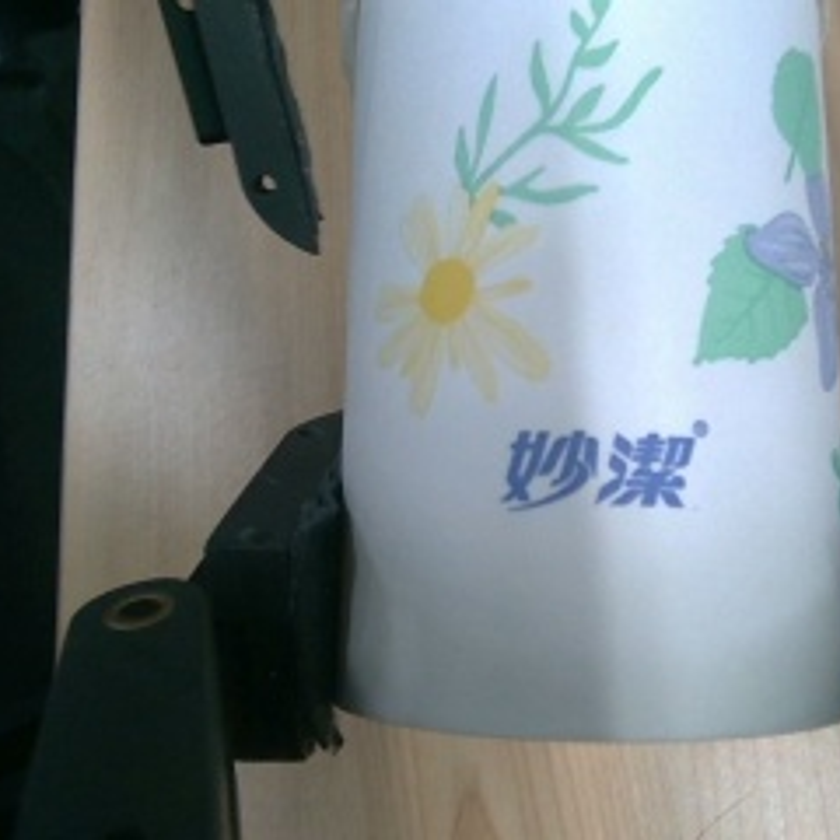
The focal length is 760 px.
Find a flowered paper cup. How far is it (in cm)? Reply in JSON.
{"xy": [589, 351], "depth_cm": 6.7}
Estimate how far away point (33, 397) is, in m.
0.251
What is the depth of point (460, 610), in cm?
6.9
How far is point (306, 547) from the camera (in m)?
0.071
